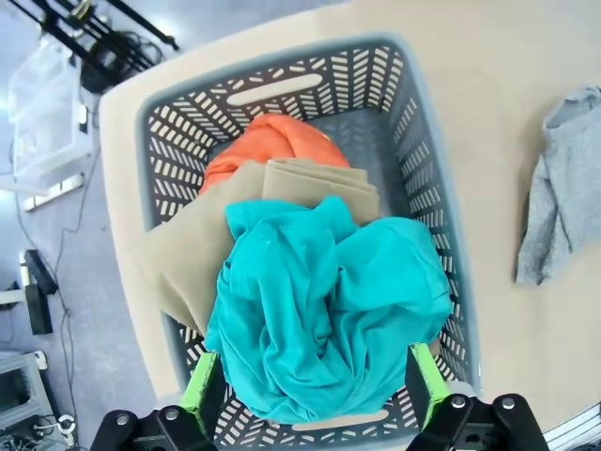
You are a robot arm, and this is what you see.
Judging by eye, the spot at pixel 221,138 is 35.0 centimeters from the camera.
Seen from the camera, the crumpled teal-green cloth garment at 329,310 lies at a depth of 20.2 centimeters.
The grey lattice plastic basket at 281,90 appears at a camera distance of 27.4 centimeters.
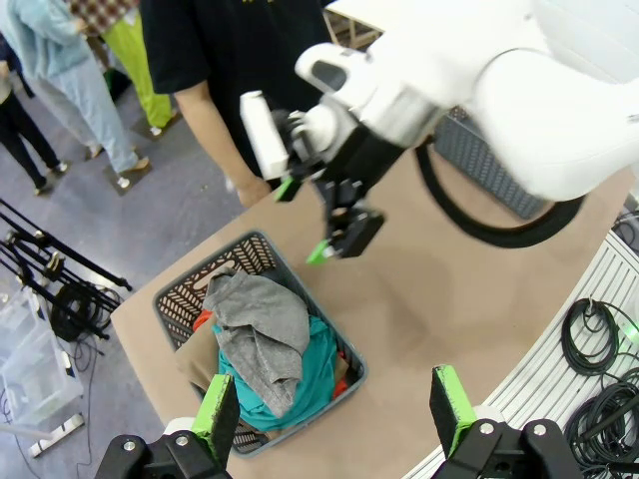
Judging by eye, the grey garment at 262,335 is 45.6 centimeters from the camera.
Seen from the camera, the teal-green garment at 310,375 lies at a depth of 48.0 centimeters.
The spot at pixel 280,281 appears at a camera distance of 66.8 centimeters.
